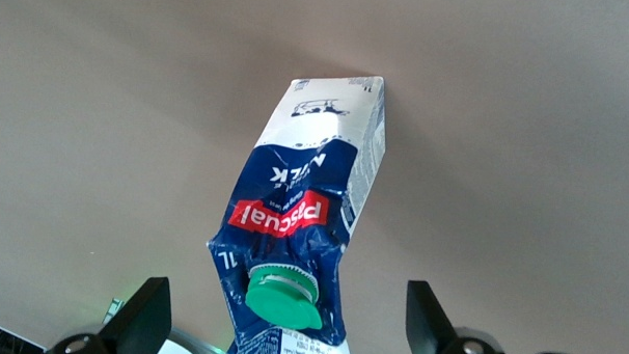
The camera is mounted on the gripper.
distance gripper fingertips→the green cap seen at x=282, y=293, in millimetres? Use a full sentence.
The distance from the fingertips to the green cap seen at x=282, y=293 is 5 mm.

